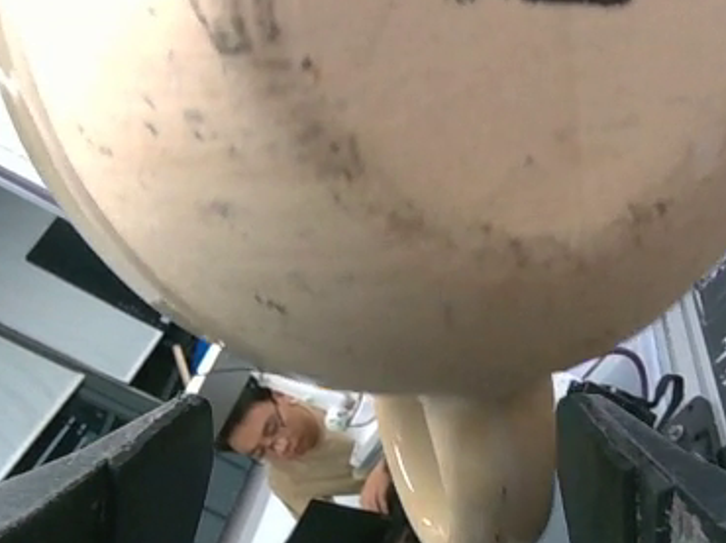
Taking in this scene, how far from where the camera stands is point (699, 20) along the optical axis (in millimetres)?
72

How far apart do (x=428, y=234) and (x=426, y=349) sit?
15 millimetres

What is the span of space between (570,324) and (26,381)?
131.74 inches

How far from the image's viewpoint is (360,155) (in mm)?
70

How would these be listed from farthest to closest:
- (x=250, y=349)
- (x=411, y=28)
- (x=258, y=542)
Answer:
(x=258, y=542), (x=250, y=349), (x=411, y=28)

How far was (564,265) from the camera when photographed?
0.249ft

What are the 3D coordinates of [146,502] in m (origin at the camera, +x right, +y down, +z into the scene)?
(-0.030, 0.033, 0.109)

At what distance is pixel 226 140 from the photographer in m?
0.071

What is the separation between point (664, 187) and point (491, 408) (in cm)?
3.4

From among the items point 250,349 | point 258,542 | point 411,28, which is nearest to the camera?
point 411,28

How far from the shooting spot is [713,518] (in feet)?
0.253

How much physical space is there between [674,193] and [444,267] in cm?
2.5

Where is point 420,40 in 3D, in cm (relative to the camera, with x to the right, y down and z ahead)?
(0.5, -2.0, 6.7)

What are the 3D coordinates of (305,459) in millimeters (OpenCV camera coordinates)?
(-140, 464, 1893)

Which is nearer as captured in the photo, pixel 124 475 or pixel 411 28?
pixel 411 28

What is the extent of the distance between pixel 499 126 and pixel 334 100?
0.015m

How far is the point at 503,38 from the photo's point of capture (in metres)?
0.068

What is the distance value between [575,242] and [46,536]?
0.205ft

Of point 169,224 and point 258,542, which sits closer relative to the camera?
point 169,224

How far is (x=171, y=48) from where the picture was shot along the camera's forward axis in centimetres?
6.8

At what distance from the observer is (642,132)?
7.3 cm

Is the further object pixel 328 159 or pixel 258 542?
pixel 258 542

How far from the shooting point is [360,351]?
0.277ft
